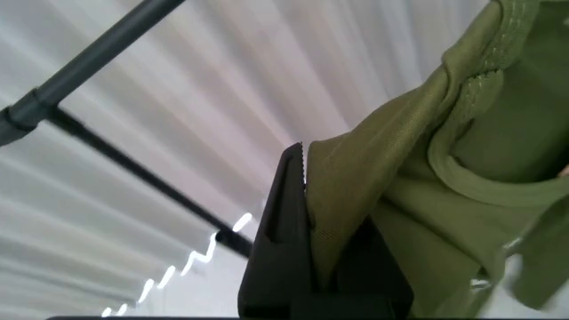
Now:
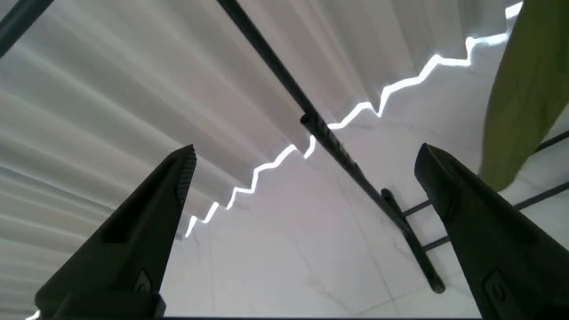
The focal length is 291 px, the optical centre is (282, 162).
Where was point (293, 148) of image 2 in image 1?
[250, 217]
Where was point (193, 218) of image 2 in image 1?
[148, 285]
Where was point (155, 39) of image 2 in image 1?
[106, 126]
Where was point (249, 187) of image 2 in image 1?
[205, 254]
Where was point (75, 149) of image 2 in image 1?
[19, 226]
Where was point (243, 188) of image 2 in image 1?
[199, 253]
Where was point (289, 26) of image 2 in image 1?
[237, 113]
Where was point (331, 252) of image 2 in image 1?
out of view
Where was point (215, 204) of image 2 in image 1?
[171, 270]
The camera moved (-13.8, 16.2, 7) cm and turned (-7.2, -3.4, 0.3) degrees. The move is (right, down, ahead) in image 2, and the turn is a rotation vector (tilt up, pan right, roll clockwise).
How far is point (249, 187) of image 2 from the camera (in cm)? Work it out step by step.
Match in image 1: (205, 254)
Lens distortion: small
Without the rotation = (205, 254) rotated by (7.2, 3.4, -0.3) degrees = (226, 214)
Disparity in y = 214 − 187 = 27 px
Pixels from centre = 214 − 162 = 52 px
Depth = (focal length × move down − pixels from centre × move ahead) ÷ disparity = (291 × 16.2 − 52 × 7) ÷ 27 = (4714.2 − 364) ÷ 27 = 4350.2 ÷ 27 = 161.1 cm
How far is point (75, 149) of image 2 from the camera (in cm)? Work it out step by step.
Match in image 1: (19, 226)
Lens distortion: small
Without the rotation = (19, 226) rotated by (7.2, 3.4, -0.3) degrees = (54, 188)
Disparity in y = 188 − 149 = 39 px
Pixels from centre = 188 − 162 = 26 px
Depth = (focal length × move down − pixels from centre × move ahead) ÷ disparity = (291 × 16.2 − 26 × 7) ÷ 39 = (4714.2 − 182) ÷ 39 = 4532.2 ÷ 39 = 116.2 cm
